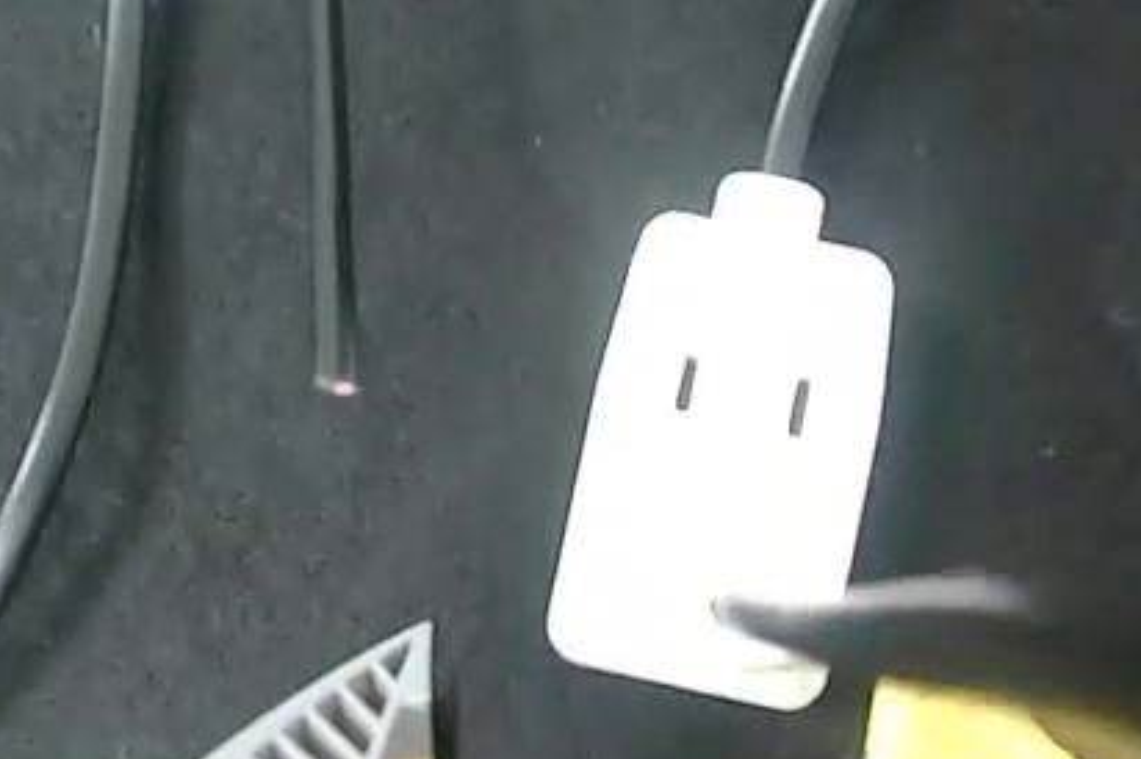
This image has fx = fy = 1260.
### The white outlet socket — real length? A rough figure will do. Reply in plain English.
Roughly 54 mm at its longest.

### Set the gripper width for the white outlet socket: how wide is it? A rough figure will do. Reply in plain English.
It's about 28 mm across.

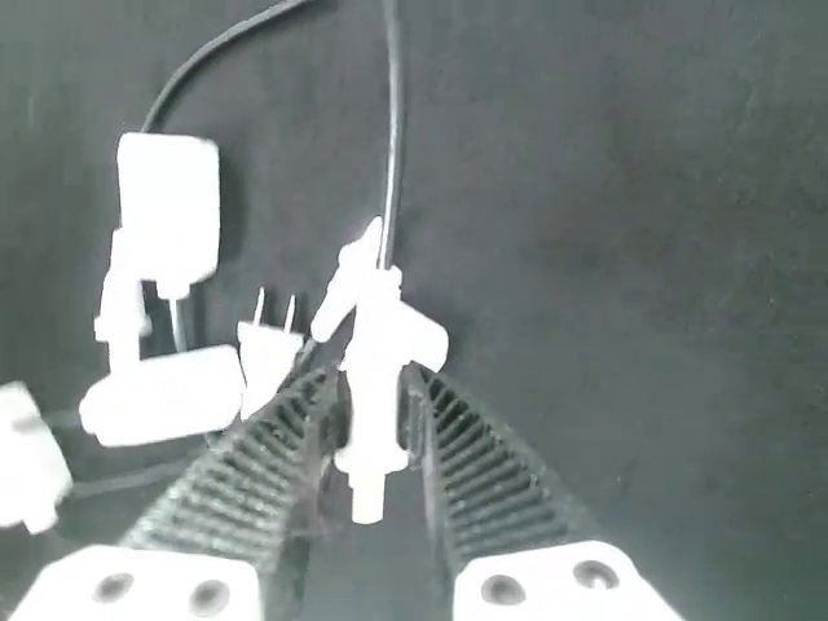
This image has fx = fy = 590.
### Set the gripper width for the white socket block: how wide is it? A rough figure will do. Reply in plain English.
It's about 30 mm across.

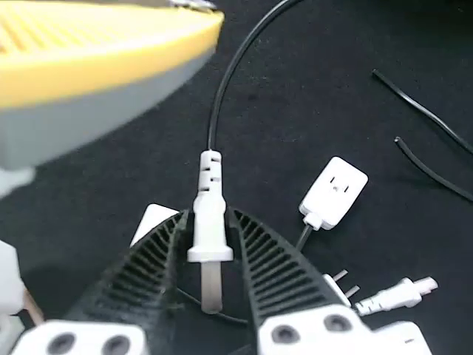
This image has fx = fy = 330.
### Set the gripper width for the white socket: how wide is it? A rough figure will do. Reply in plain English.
It's about 30 mm across.

